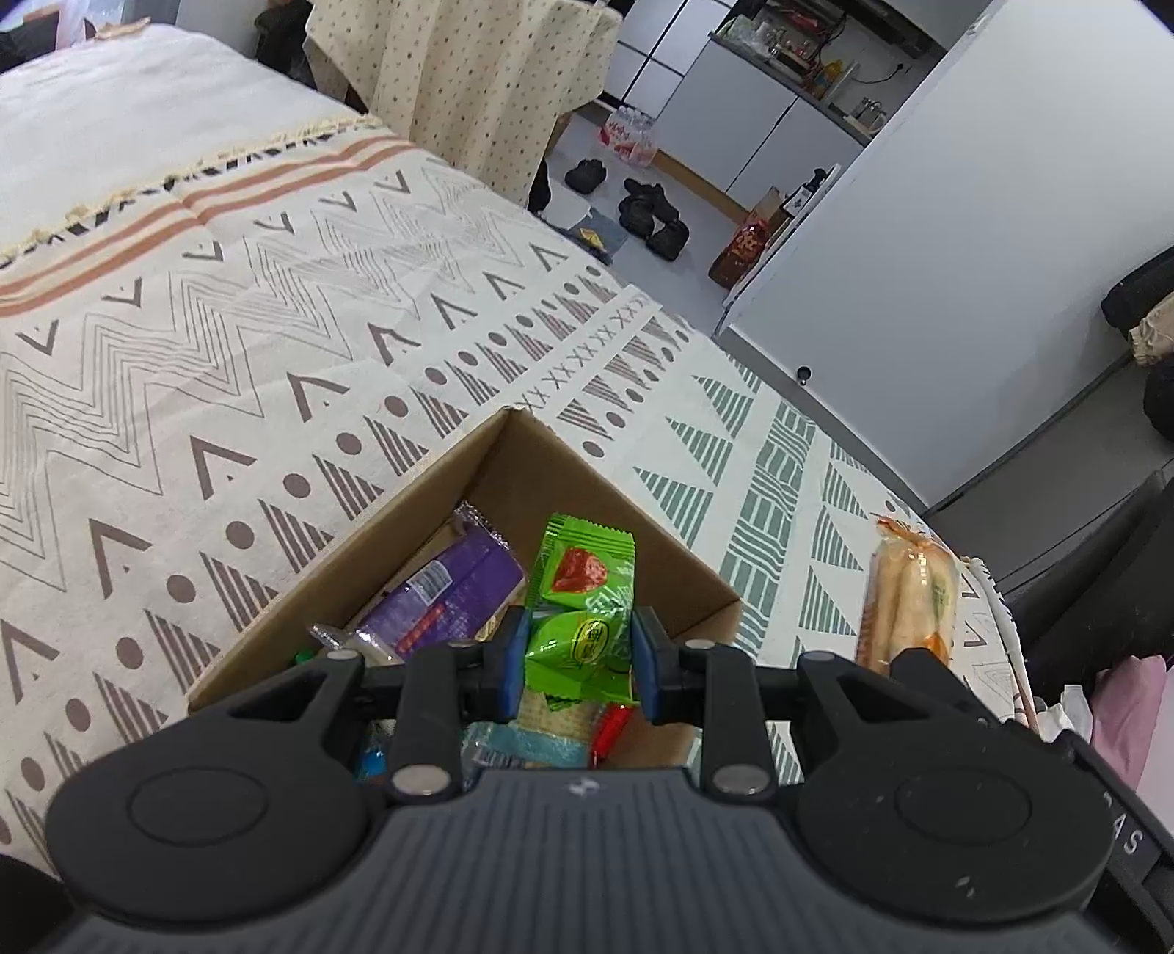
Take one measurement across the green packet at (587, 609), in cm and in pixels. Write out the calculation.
Actual size ~ 2.7 cm
Edge pixels: (529, 608), (630, 610)
Apparent size = sqrt((630 - 529)**2 + (610 - 608)**2) = 101 px
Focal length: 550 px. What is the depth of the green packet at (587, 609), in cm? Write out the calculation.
Distance = focal length * actual size / apparent size = 550 * 2.7 / 101 = 14.7 cm
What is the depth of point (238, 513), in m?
0.248
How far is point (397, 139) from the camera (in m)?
0.531
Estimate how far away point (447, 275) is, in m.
0.450
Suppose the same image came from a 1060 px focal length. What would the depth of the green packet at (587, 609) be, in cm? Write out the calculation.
Distance = focal length * actual size / apparent size = 1060 * 2.7 / 101 = 28.3 cm
